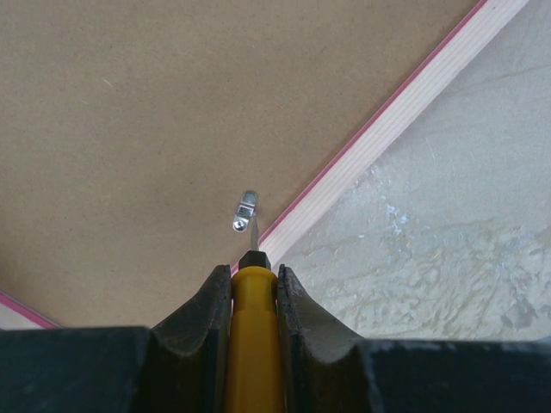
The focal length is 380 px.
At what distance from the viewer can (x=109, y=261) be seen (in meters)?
0.195

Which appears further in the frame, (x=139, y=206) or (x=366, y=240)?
(x=366, y=240)

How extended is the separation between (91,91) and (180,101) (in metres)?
0.040

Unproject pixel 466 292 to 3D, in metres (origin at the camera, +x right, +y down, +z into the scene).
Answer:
(0.120, 0.054, 0.239)

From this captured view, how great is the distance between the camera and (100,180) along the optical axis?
0.181 meters

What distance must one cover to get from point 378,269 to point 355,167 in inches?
2.90

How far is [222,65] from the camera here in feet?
0.561

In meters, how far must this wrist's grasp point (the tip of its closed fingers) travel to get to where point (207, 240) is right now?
0.058

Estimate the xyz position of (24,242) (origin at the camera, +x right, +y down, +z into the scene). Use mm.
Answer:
(-130, 18, 187)

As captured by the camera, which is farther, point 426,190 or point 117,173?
point 426,190

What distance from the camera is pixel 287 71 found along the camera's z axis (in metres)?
0.175

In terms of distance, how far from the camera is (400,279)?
231 millimetres

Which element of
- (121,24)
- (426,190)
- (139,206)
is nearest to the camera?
(121,24)

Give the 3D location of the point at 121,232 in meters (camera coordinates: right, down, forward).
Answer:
(-0.080, 0.014, 0.191)

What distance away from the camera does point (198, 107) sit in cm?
17.6

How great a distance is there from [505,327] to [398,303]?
8.1 centimetres

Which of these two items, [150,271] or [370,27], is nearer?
[370,27]

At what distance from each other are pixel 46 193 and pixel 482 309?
266 millimetres

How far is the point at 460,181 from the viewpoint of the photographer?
0.702 feet

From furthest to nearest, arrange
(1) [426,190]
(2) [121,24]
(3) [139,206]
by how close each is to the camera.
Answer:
(1) [426,190] > (3) [139,206] > (2) [121,24]

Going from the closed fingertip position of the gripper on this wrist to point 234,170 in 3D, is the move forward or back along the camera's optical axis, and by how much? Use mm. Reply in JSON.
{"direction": "forward", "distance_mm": 39}

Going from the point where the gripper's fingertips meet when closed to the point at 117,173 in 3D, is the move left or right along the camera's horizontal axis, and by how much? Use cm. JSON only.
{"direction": "left", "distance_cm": 7.0}

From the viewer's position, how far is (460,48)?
6.93 inches

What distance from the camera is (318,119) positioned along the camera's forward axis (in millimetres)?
184

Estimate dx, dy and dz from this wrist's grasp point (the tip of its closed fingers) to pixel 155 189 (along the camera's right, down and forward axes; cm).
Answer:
(-5.3, -3.7, 3.8)

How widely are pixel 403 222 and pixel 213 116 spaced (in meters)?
0.123

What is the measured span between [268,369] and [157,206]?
116 millimetres
